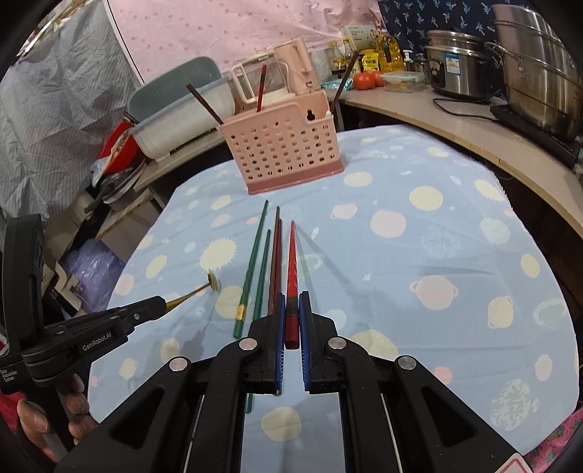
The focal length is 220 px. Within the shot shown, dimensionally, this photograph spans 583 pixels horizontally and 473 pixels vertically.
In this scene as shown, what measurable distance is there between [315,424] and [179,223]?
1.429 ft

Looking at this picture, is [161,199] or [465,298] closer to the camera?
[465,298]

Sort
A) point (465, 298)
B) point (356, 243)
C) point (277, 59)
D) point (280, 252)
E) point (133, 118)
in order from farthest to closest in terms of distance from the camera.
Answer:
1. point (277, 59)
2. point (133, 118)
3. point (280, 252)
4. point (356, 243)
5. point (465, 298)

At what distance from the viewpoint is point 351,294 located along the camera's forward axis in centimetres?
22.1

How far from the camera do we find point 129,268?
0.372 metres

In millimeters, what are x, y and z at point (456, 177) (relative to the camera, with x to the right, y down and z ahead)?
(274, -113, 294)

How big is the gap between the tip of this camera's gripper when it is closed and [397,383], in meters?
0.080

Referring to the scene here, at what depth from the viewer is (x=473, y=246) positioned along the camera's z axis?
206 mm

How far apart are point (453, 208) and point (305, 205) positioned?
223 millimetres

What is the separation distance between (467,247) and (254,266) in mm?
268

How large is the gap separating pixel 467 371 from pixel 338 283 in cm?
16.3

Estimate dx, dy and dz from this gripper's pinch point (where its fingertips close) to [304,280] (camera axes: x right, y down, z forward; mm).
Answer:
(11, 3, 121)

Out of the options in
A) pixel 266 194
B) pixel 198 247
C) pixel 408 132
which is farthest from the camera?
pixel 408 132

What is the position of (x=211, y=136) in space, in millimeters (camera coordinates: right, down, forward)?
(-275, -365, 667)

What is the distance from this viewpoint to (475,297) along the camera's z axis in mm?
169

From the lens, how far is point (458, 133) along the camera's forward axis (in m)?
0.338

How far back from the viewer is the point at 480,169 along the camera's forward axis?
296mm

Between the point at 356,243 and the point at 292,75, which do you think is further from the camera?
the point at 292,75

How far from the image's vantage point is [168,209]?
0.514m

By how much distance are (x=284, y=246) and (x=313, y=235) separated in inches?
1.60

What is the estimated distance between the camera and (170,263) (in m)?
0.347

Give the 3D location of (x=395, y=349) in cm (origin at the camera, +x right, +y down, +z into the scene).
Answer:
(8.9, 9.2, 16.8)

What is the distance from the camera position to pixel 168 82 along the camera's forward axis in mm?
632

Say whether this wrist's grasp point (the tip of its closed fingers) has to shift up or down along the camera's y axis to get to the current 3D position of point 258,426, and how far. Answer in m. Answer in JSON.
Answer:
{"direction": "down", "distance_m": 0.123}

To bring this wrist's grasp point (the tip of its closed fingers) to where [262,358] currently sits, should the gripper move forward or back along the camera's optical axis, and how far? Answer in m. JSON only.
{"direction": "back", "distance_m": 0.058}

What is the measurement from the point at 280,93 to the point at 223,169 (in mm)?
413
